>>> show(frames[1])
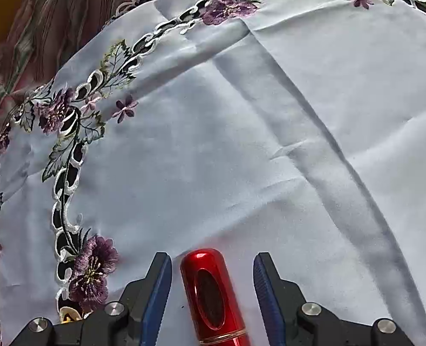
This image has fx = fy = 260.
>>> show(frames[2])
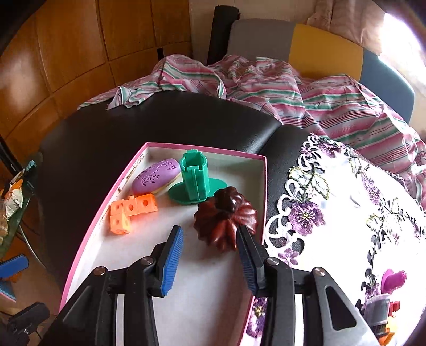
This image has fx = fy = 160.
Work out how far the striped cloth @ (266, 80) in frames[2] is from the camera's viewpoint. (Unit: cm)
From where the picture was taken, the striped cloth @ (266, 80) in frames[2] is about 46.7cm away.
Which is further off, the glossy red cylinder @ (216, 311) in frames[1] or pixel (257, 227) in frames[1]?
For the glossy red cylinder @ (216, 311) in frames[1] versus pixel (257, 227) in frames[1], the deeper object is pixel (257, 227) in frames[1].
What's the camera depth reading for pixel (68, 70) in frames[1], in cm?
The camera is separated from pixel (68, 70) in frames[1] by 29.9cm.
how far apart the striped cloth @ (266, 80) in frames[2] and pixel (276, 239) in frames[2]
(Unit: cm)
The direct distance between the striped cloth @ (266, 80) in frames[2] and pixel (276, 239) in frames[2] works out to 54.2cm.
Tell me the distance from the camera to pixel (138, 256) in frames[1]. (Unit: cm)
The picture puts pixel (138, 256) in frames[1] at a depth of 16.6cm.
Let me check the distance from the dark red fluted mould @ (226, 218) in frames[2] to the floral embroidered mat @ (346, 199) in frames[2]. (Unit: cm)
The distance from the dark red fluted mould @ (226, 218) in frames[2] to the floral embroidered mat @ (346, 199) in frames[2] is 21.8cm.
